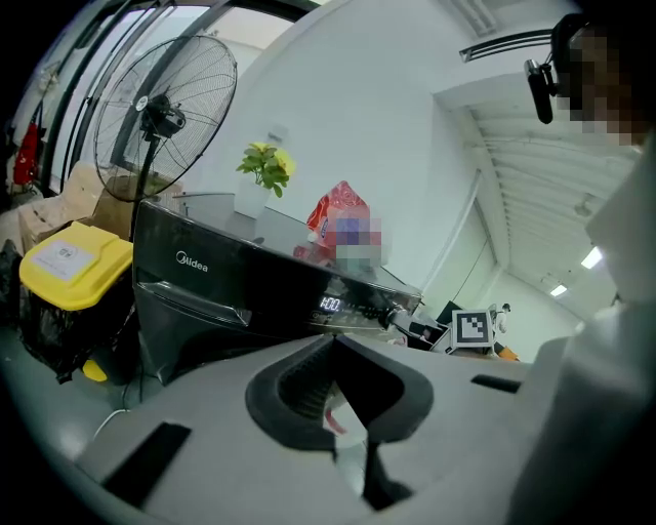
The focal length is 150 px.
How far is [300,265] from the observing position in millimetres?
204

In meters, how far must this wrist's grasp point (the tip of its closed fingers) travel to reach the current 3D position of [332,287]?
0.12

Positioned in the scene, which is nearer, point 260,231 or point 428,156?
point 260,231

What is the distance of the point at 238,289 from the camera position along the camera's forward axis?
18.6 cm

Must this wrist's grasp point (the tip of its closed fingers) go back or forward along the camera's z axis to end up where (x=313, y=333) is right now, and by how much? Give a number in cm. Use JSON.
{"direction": "forward", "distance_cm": 13.9}

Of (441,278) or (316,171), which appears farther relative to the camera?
(441,278)

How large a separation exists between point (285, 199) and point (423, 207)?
3.925ft

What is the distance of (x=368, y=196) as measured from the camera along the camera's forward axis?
3.394 feet

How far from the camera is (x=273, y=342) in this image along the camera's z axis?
22.7 centimetres

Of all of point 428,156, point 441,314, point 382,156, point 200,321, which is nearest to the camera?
point 200,321

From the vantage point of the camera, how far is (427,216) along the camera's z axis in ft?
4.33

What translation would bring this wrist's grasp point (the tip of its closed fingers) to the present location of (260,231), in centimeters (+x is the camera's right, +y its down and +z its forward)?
(-12.3, -10.1, 13.1)

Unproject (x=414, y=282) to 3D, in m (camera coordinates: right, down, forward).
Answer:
(0.973, 0.261, 1.649)

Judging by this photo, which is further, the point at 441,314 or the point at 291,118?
the point at 441,314

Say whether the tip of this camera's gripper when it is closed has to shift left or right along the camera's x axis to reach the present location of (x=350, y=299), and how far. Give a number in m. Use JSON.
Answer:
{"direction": "right", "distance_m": 0.025}

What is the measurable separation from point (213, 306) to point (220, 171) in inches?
33.62

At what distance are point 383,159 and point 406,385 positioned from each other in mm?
1236

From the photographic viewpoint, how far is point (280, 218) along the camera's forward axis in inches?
18.27

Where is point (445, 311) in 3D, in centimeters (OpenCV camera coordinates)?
(169.4, 75.7, 191.3)

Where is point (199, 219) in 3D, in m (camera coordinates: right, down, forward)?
(-0.160, -0.049, 0.152)

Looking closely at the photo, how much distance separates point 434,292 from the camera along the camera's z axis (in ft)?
7.18

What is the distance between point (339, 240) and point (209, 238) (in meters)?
0.27

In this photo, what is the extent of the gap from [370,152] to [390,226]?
580mm

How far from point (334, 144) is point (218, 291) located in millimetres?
1004

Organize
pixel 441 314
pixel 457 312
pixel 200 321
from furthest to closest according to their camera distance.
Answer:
pixel 441 314, pixel 457 312, pixel 200 321

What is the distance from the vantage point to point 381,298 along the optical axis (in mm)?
290

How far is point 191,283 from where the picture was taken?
0.533 ft
